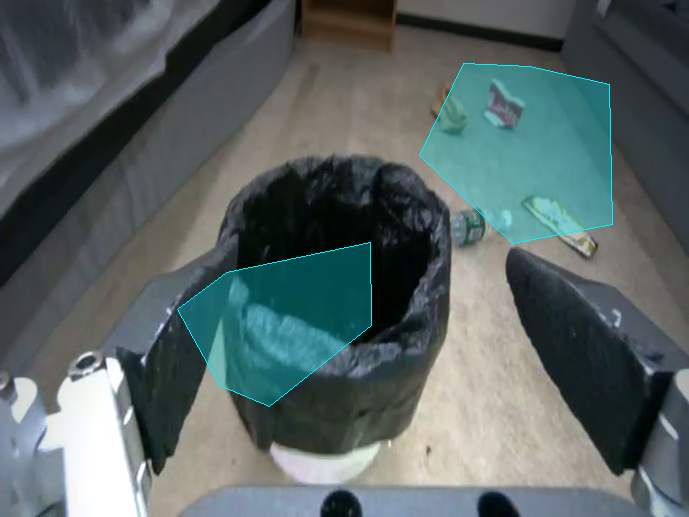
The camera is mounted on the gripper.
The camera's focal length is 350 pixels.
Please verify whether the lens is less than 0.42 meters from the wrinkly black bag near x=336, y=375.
yes
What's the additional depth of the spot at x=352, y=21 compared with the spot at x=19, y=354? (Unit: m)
Around 0.95 meters deeper.
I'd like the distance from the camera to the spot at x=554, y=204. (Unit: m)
The camera is 0.93 meters from the spot at x=554, y=204.
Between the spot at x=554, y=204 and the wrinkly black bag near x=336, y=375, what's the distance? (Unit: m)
Roughly 0.87 meters.
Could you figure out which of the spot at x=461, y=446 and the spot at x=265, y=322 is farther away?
the spot at x=461, y=446
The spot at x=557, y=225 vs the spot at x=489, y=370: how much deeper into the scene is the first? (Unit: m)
That's about 0.25 meters.
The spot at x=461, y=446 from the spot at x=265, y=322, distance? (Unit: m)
0.39 meters
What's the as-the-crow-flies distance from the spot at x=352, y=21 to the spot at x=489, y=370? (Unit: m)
Looks like 1.28 meters.
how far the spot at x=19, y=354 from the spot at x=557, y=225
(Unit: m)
Around 1.13 meters, point to point.
